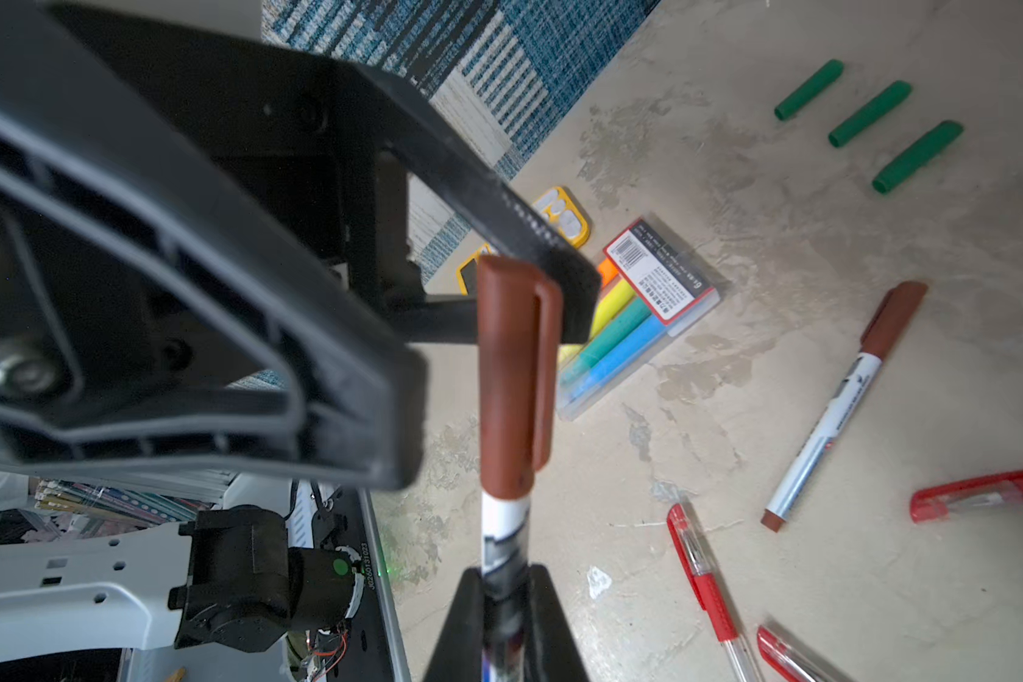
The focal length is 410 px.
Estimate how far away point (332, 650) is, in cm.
37.5
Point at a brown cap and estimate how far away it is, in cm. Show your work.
Pixel: (903, 298)
Opposite edges: (870, 353), (913, 281)
Apparent size = √((913 - 870)² + (353 - 281)²) = 84 px
True size ≈ 4.3 cm
Distance from the camera = focal length · true size / apparent size = 410 · 4.3 / 84 = 21.0 cm
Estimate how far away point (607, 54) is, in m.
0.522
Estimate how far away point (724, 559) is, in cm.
23.3
